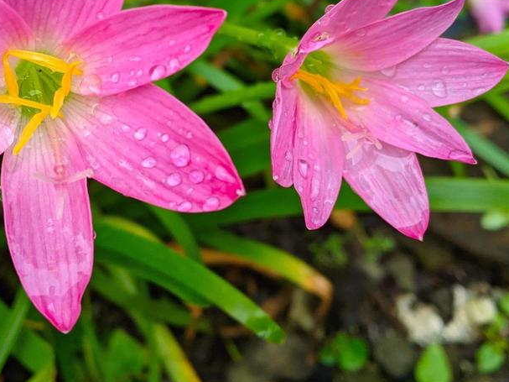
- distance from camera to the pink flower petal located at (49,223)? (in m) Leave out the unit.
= 0.120
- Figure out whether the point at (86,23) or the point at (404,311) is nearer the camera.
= point at (86,23)
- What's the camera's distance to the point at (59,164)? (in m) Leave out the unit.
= 0.126
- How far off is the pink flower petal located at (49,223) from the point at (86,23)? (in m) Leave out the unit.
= 0.030
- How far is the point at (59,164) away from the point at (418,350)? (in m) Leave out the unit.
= 0.128
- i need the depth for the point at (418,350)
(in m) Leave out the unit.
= 0.215
